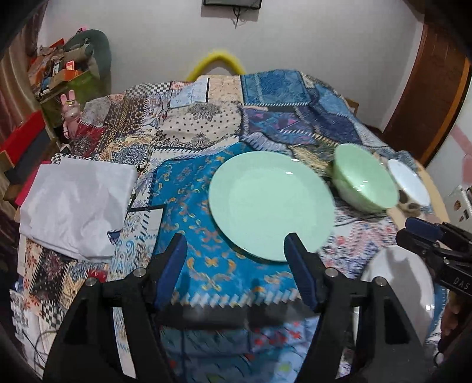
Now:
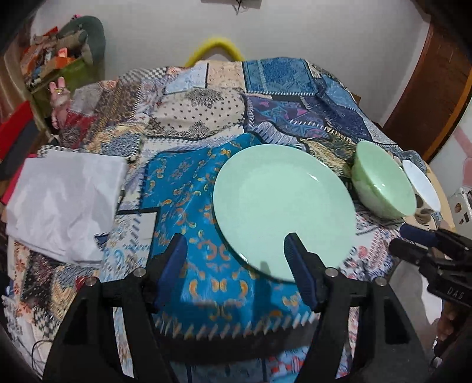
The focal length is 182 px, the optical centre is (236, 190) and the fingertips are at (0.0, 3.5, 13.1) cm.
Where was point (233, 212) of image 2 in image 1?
[225, 206]
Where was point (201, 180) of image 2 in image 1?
[199, 180]
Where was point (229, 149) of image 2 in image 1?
[223, 156]
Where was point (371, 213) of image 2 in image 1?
[352, 208]
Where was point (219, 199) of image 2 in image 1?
[214, 196]
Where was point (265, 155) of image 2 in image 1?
[254, 160]
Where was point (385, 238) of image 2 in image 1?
[364, 229]
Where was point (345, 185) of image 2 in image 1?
[326, 184]
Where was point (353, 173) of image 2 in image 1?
[334, 173]
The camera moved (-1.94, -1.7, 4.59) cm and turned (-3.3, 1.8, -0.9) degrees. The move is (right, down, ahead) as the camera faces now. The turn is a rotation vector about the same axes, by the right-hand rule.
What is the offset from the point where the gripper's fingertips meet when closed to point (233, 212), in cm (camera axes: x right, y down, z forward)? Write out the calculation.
Same point in image 1: (225, 206)
Lens distortion: small
With the camera's turn undone = (225, 206) rotated by (3.3, -1.8, 0.9) degrees = (219, 195)
Disparity in y = 195 − 212 = -17 px
Pixels from centre = 195 − 190 = 5 px
Depth = (focal length × move down − pixels from centre × move ahead) ÷ disparity = (182 × (-1.7) − 5 × 4.59) ÷ (-17) = (-309.4 − 22.95) ÷ (-17) = -332.35 ÷ (-17) = 19.6 cm
Right of the camera = (x − centre x) × depth ÷ focal length = (233 − 236) × 19.6 ÷ 182 = -0.3 cm
Down from the camera = (y − centre y) × depth ÷ focal length = (212 − 190) × 19.6 ÷ 182 = 2.4 cm
From the fingertips = (right, down, depth) − fingertips = (-0.3, 2.4, 19.6) − (0.0, 3.5, 13.1) = (-0.3, -1.1, 6.5) cm
Would the fingertips close on that exact spot? no
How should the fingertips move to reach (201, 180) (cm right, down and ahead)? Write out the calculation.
Same point in image 1: (199, 180)
Lens distortion: small
With the camera's turn undone = (199, 180) rotated by (3.3, -1.8, 0.9) degrees = (193, 169)
Disparity in y = 169 − 180 = -11 px
Pixels from centre = 169 − 190 = -21 px
Depth = (focal length × move down − pixels from centre × move ahead) ÷ disparity = (182 × (-1.7) − (-21) × 4.59) ÷ (-11) = (-309.4 − (-96.39)) ÷ (-11) = -213.01 ÷ (-11) = 19.4 cm
Right of the camera = (x − centre x) × depth ÷ focal length = (201 − 236) × 19.4 ÷ 182 = -3.7 cm
Down from the camera = (y − centre y) × depth ÷ focal length = (180 − 190) × 19.4 ÷ 182 = -1.1 cm
From the fingertips = (right, down, depth) − fingertips = (-3.7, -1.1, 19.4) − (0.0, 3.5, 13.1) = (-3.7, -4.6, 6.3) cm
Would the fingertips close on that exact spot? no
